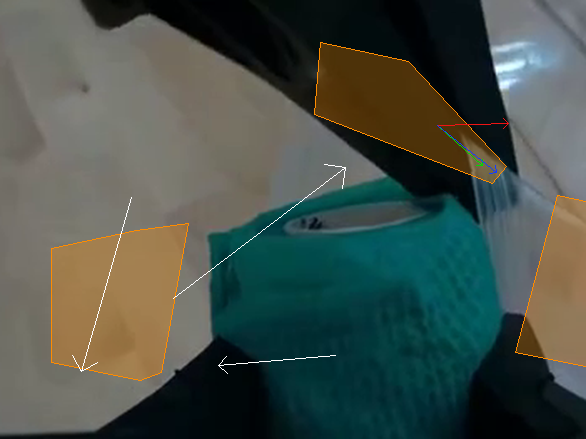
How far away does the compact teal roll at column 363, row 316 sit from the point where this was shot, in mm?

About 77 mm.

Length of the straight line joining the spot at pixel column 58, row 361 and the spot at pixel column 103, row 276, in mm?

About 50 mm.

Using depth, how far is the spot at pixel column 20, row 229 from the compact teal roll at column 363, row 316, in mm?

About 294 mm.

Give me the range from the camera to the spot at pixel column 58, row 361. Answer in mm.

About 265 mm.

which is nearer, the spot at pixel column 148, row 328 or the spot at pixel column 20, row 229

The spot at pixel column 148, row 328.

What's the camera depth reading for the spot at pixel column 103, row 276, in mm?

About 293 mm.

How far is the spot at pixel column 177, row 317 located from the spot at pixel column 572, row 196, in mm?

About 225 mm.

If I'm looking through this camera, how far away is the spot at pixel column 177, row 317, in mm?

About 274 mm.

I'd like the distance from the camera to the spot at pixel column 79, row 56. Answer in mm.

About 410 mm.

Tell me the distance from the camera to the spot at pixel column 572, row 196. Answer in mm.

About 300 mm.

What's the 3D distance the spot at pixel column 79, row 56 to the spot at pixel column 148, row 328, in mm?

About 241 mm.

